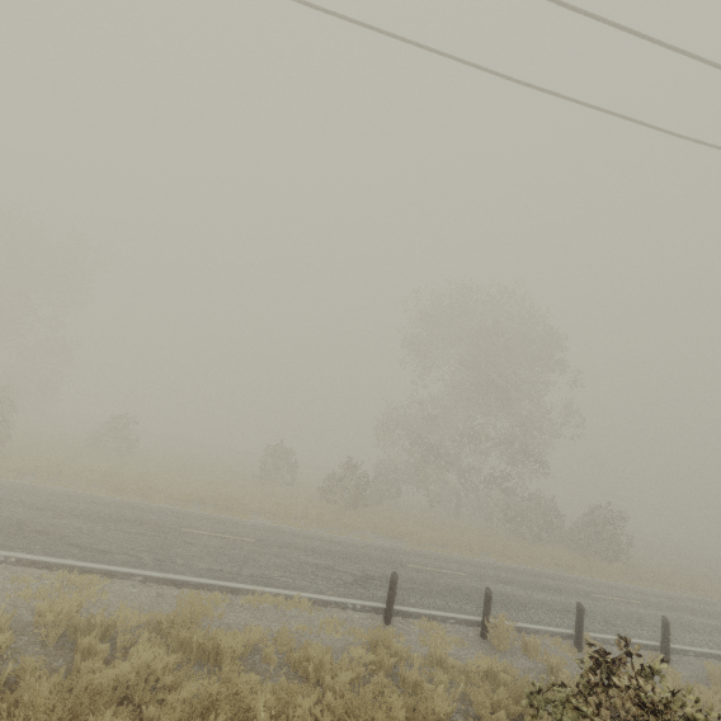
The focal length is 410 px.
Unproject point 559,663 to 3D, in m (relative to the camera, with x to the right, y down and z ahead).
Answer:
(4.09, 6.22, 8.56)

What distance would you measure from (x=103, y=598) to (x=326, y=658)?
4.49 meters

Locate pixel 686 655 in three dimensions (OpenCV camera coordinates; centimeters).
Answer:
(907, 820, 1154)

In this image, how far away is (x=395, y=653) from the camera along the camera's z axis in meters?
7.84

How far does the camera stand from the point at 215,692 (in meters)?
5.30

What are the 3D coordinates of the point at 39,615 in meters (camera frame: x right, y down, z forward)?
(-5.05, 4.01, 6.61)

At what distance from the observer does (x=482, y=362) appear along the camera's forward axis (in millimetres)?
26897

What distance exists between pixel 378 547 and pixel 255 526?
4.79m

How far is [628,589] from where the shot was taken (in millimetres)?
18154

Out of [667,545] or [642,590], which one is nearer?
[642,590]

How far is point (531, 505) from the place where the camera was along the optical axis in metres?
27.3

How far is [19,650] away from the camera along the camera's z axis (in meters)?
5.93

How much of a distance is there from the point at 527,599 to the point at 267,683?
9.82 m

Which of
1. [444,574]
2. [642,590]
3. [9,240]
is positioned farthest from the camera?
[9,240]

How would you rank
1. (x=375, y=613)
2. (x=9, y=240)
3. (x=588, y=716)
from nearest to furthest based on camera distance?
(x=588, y=716)
(x=375, y=613)
(x=9, y=240)

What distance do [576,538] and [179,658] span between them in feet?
91.2

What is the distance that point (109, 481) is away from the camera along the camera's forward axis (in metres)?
18.0

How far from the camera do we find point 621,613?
1369 cm

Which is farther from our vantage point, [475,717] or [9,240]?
[9,240]

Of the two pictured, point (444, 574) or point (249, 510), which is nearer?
point (444, 574)

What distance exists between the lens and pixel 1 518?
10.3 metres

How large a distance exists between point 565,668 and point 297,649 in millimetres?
6223

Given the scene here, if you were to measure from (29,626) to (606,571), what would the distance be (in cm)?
2547
